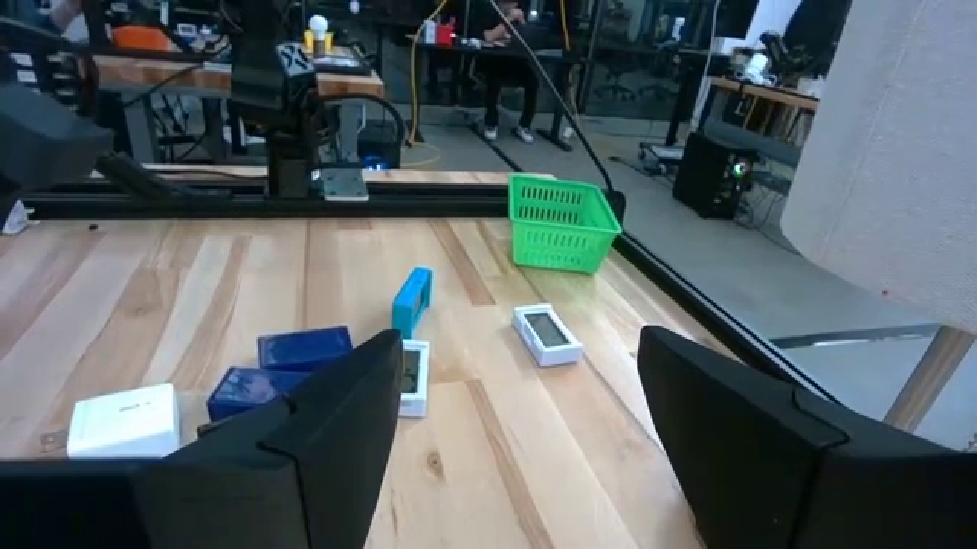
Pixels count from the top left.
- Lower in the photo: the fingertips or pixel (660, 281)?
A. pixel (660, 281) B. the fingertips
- B. the fingertips
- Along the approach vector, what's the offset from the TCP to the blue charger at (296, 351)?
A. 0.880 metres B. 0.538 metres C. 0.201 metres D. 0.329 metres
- C. 0.201 metres
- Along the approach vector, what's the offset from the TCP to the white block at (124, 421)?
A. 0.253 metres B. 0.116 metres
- B. 0.116 metres
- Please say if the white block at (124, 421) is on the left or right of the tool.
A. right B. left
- B. left
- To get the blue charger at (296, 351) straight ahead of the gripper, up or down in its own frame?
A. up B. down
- B. down
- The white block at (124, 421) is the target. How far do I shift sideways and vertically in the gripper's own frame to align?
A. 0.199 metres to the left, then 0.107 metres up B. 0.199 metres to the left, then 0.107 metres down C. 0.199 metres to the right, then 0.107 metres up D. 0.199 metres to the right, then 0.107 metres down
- B. 0.199 metres to the left, then 0.107 metres down
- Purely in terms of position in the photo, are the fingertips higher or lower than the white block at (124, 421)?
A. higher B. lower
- A. higher
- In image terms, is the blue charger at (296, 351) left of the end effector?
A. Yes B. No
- A. Yes
